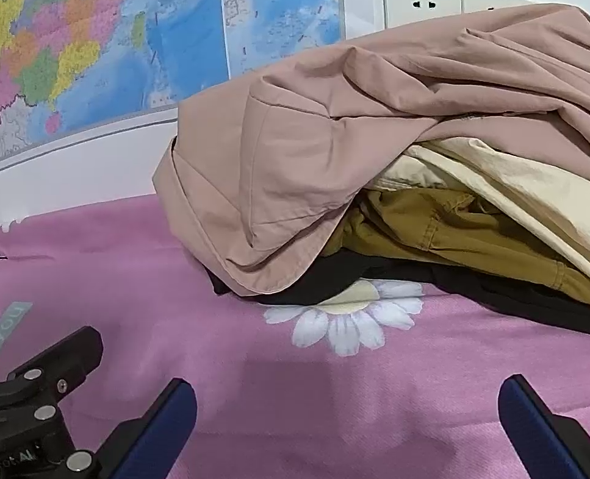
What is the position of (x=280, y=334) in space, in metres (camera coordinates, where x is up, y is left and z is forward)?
(-0.073, 0.012, 0.285)

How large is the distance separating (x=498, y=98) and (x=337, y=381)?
0.236m

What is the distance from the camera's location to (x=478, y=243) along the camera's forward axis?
263 millimetres

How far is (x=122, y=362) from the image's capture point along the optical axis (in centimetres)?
27.8

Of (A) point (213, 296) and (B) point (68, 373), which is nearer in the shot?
(B) point (68, 373)

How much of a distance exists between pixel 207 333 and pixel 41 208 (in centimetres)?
42.6

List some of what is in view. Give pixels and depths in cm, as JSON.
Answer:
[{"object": "coloured wall map", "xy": [99, 17], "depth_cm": 36.8}, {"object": "dusty-pink garment", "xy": [404, 127], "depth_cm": 27.4}, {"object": "cream garment", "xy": [575, 212], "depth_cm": 21.3}, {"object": "pink daisy-print cloth", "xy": [466, 358], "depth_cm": 23.7}]

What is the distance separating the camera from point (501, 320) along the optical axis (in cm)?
26.1

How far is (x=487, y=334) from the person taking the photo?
0.253m

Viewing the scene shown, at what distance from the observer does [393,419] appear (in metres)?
0.207

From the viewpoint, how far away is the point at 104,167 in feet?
1.540

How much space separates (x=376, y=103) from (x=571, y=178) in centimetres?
16.3

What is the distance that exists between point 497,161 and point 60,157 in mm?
545

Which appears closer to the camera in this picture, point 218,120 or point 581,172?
point 581,172

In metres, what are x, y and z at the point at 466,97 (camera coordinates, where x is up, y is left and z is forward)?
(0.110, -0.124, 0.248)

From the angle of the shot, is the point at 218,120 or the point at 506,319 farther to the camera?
the point at 218,120

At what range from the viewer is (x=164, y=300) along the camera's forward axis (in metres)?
0.345

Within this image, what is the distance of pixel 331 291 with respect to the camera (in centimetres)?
30.9
